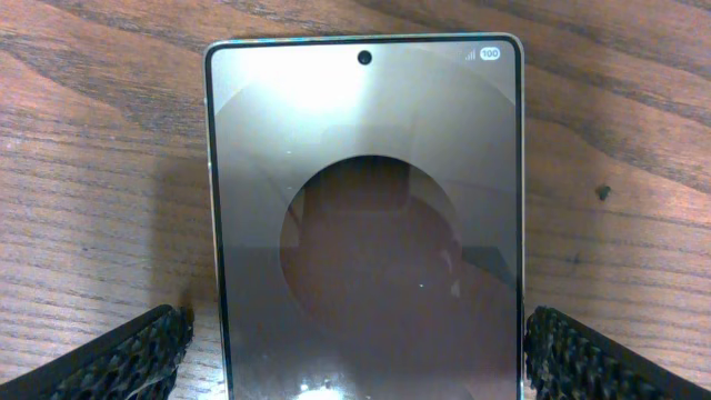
Question: Please report the distance between the fingertips and the phone at x=364, y=222. (in meters) Answer in JSON.
Answer: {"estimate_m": 0.029}

